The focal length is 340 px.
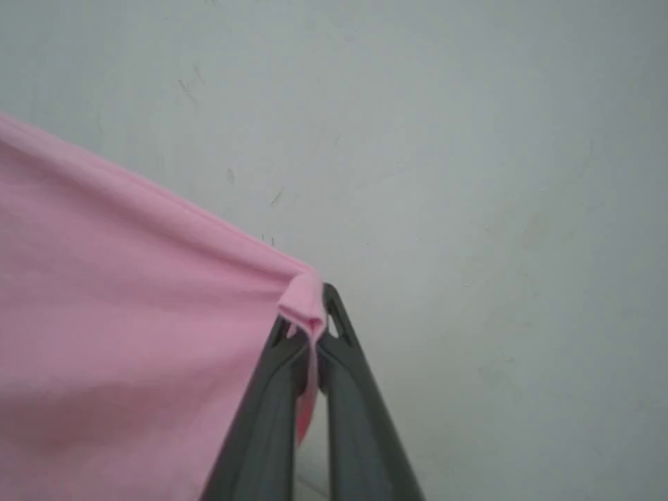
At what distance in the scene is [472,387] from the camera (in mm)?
394

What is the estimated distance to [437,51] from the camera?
303 millimetres

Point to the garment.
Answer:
[80, 313]

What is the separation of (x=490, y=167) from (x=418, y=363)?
22.6cm

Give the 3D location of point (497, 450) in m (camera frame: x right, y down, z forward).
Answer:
(0.192, 0.236, 0.411)

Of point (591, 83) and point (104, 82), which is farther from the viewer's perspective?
point (104, 82)

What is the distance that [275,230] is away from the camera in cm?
39.3

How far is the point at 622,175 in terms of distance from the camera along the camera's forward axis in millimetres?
300

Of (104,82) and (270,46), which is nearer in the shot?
(270,46)

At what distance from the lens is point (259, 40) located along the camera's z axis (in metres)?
0.333

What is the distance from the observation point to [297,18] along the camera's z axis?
1.049ft

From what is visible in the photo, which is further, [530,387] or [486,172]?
[530,387]

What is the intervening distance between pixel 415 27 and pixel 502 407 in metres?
0.400

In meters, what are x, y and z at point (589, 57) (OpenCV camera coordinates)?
(0.207, -0.157, 0.281)

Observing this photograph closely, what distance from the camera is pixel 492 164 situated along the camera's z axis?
32.1 cm

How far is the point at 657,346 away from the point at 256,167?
1.438ft

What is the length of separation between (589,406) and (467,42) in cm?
38.3

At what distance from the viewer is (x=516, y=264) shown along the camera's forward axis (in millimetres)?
342
